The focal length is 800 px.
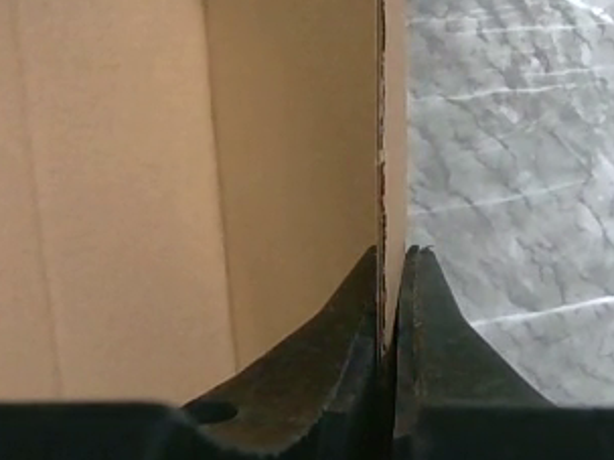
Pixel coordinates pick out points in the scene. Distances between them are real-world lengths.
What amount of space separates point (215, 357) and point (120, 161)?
2.42 inches

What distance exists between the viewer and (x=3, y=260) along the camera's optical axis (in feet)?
0.716

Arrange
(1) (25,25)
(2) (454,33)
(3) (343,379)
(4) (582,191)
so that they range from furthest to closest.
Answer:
(4) (582,191) → (2) (454,33) → (1) (25,25) → (3) (343,379)

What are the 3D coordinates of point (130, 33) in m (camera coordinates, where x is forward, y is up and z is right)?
(0.214, 0.052, -0.046)

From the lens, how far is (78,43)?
21.2cm

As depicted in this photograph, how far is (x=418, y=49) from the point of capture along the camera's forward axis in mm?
235

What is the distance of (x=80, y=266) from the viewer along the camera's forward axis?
0.223 metres

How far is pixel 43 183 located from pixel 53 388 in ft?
0.181

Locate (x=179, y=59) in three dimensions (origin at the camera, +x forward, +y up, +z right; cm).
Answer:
(21.8, 4.6, -3.4)

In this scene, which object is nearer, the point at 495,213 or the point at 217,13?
the point at 217,13

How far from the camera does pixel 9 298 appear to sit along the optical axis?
0.723 ft

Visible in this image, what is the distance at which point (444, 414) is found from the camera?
0.116ft

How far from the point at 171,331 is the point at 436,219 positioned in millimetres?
85

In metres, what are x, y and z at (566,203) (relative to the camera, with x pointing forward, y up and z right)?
(0.257, 0.009, 0.086)

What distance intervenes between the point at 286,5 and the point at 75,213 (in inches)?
3.08

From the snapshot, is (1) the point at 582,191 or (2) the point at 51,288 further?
(1) the point at 582,191

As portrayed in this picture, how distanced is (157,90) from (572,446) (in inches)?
7.82

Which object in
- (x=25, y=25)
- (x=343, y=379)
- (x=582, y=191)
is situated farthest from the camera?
(x=582, y=191)

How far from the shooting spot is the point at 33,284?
221 millimetres

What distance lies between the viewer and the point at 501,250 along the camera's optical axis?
0.254m

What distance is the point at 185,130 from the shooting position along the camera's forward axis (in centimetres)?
22.2

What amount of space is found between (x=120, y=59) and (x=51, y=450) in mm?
191

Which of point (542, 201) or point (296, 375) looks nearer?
point (296, 375)
